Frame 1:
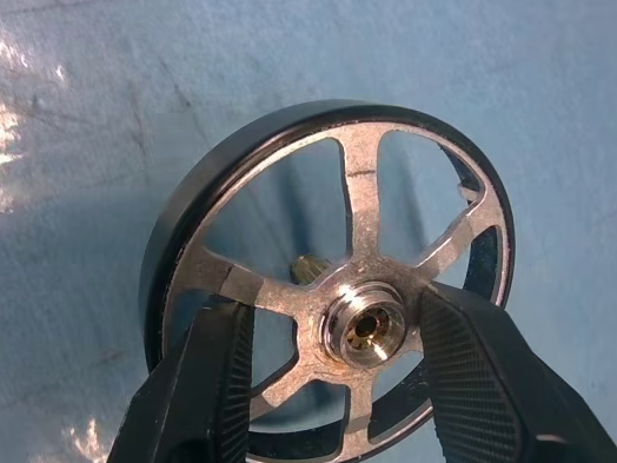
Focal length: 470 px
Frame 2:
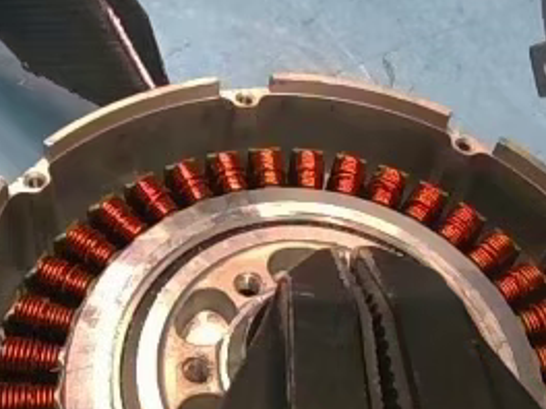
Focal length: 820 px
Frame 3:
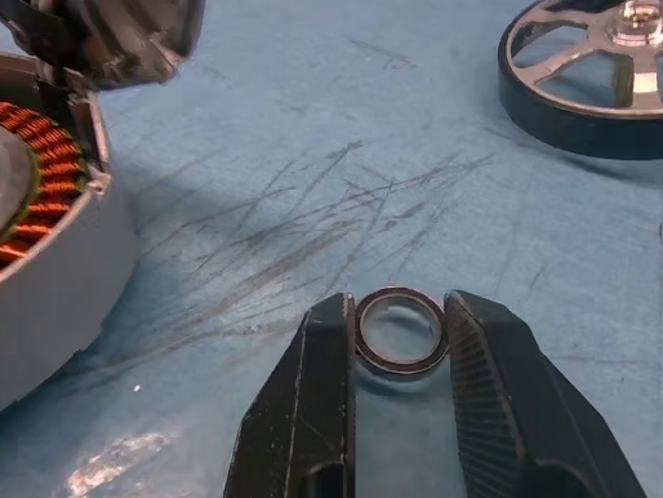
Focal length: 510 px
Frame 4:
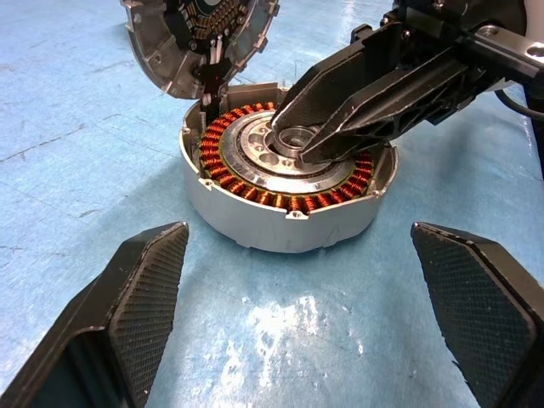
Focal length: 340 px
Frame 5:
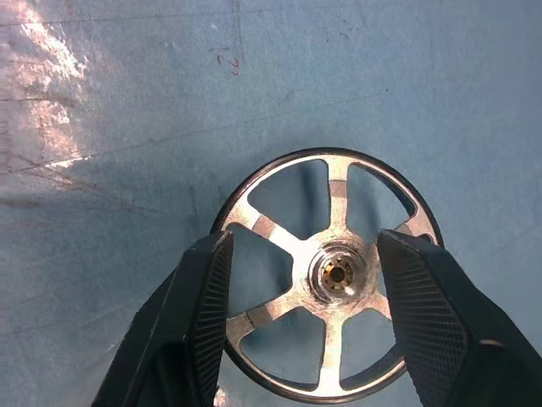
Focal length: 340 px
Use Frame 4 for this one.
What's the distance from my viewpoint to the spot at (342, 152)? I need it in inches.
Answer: 5.3
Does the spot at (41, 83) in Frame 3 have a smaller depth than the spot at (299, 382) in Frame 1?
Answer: No.
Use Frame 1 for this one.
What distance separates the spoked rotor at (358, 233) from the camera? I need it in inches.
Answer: 3.6
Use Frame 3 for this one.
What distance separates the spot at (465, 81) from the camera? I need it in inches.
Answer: 7.3
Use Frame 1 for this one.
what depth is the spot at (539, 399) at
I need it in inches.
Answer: 2.5
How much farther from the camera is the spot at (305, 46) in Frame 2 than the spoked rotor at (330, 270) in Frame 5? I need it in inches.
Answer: 3.0
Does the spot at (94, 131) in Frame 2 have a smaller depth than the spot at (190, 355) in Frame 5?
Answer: No.
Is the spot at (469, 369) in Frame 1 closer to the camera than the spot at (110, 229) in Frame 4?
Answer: Yes.
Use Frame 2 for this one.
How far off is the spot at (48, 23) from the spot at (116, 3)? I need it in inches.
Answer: 0.6
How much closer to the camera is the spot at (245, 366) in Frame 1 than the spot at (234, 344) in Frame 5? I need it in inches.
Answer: 0.9
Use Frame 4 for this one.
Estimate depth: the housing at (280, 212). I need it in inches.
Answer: 4.4
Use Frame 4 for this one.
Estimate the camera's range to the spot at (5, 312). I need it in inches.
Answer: 4.2
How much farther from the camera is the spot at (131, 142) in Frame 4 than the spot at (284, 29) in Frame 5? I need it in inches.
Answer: 1.4
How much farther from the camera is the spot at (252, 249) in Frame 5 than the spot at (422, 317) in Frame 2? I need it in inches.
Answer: 1.9
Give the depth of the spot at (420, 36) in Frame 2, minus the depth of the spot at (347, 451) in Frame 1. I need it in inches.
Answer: 3.3
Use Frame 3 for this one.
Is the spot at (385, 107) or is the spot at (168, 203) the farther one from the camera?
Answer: spot at (385, 107)
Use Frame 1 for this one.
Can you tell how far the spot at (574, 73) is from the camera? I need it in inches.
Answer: 8.8
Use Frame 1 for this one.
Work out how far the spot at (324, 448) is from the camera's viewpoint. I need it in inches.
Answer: 4.2
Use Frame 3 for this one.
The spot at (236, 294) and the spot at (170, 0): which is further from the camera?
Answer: spot at (236, 294)
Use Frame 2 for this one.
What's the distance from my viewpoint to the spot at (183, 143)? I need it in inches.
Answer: 4.5
